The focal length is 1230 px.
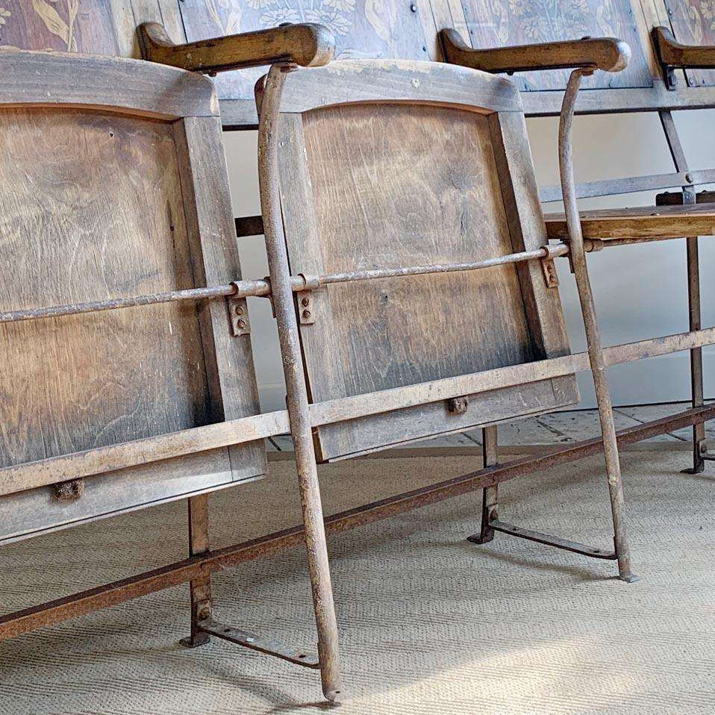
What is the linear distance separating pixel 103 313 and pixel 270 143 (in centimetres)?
31

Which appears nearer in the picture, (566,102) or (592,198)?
(566,102)

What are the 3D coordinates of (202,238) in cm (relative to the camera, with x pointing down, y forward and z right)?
(-15, 159, -20)

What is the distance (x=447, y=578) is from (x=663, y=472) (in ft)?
2.82

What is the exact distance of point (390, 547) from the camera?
89.5 inches

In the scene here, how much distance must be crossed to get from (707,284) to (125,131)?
2417 mm

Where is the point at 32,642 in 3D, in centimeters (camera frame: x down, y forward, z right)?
(43, 191, -50)

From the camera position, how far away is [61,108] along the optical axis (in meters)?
1.48

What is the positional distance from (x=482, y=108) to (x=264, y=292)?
55 centimetres

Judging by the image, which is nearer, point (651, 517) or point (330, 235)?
point (330, 235)

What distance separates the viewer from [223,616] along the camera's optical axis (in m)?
1.96

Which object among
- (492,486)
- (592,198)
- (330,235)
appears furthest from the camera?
(592,198)

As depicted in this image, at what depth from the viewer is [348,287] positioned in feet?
5.74

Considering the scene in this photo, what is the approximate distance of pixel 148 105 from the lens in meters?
1.54

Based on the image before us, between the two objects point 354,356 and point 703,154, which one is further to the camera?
point 703,154

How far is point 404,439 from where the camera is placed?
176 cm

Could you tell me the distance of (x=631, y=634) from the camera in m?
1.79

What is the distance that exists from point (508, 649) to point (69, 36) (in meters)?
1.08

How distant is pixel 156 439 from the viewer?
1.49m

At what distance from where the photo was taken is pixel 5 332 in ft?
4.63

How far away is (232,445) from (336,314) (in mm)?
254

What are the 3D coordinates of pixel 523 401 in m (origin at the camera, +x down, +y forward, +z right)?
(0.07, 1.93, 0.26)

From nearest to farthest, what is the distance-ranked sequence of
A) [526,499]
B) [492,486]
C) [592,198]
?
[492,486], [526,499], [592,198]
